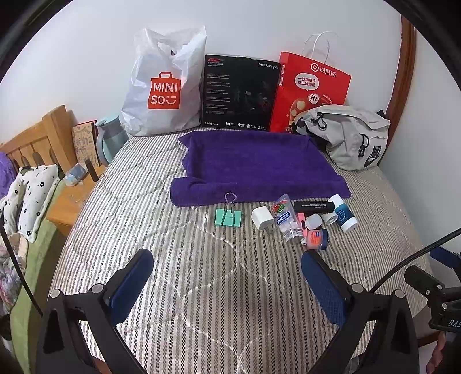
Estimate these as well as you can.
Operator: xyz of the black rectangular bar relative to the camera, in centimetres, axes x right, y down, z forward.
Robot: 15.3, 1.3, 28.9
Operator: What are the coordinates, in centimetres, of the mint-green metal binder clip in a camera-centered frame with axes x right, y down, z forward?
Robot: 0.1, 2.8, 28.5
